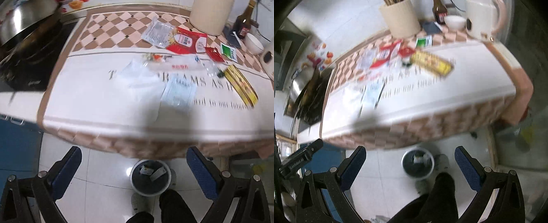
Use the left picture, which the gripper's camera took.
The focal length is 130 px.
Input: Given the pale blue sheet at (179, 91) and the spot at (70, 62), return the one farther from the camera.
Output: spot at (70, 62)
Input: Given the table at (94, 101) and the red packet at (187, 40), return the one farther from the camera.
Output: red packet
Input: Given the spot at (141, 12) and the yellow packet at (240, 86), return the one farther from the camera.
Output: spot at (141, 12)
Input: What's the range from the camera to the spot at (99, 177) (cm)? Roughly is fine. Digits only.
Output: 95
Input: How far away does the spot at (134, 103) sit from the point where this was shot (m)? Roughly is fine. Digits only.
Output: 0.31
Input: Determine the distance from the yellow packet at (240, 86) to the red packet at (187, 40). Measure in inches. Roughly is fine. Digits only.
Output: 10
